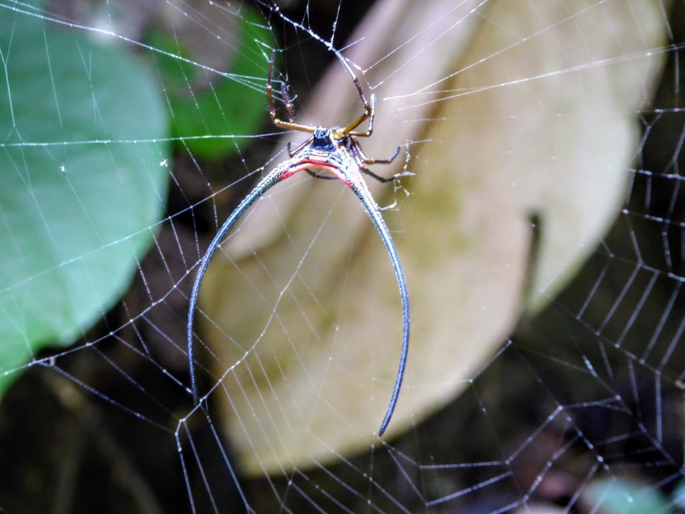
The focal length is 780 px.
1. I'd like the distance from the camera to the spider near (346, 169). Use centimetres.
6.6
